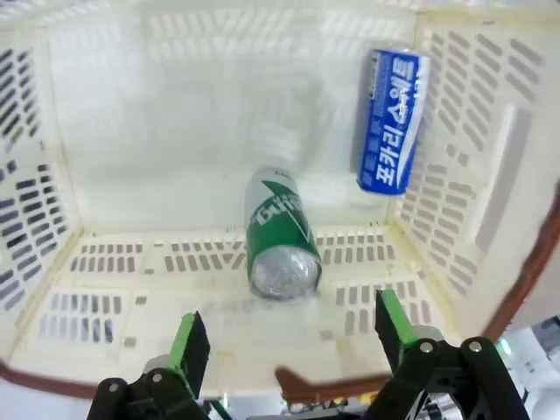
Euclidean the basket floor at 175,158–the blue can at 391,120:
202 mm
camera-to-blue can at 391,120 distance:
244 mm
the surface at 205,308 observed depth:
241 mm
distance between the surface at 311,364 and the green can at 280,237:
89 mm
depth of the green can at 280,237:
209 mm
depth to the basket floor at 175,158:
295 mm
